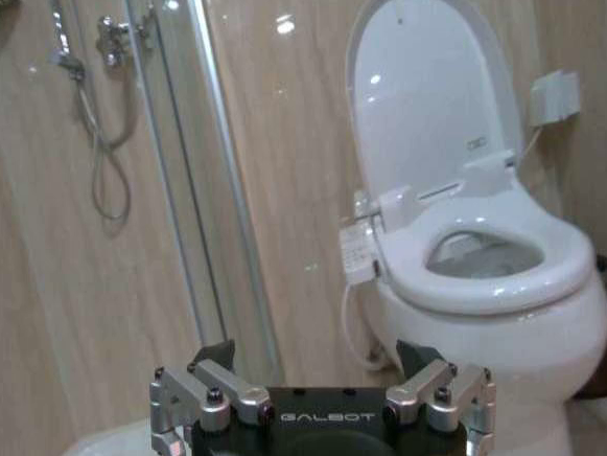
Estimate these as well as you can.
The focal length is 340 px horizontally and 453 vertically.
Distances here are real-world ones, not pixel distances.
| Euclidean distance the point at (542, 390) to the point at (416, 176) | 46.8 cm. |
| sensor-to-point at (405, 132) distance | 88.8 cm. |
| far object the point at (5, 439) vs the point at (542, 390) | The point at (5, 439). |
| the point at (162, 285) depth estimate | 122.7 cm. |
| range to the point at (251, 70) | 117.9 cm. |
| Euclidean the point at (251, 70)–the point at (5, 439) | 118.4 cm. |
